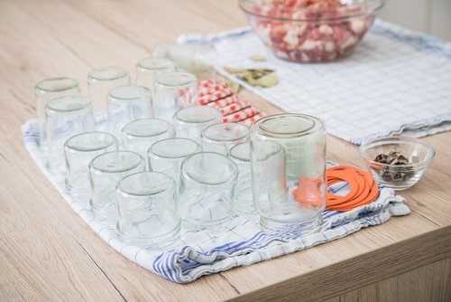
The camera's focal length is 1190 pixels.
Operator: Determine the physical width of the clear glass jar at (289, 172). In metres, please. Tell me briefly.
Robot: The width across the clear glass jar at (289, 172) works out to 0.10 meters.
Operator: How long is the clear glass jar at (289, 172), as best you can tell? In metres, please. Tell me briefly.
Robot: The maximum extent of the clear glass jar at (289, 172) is roughly 0.16 meters.
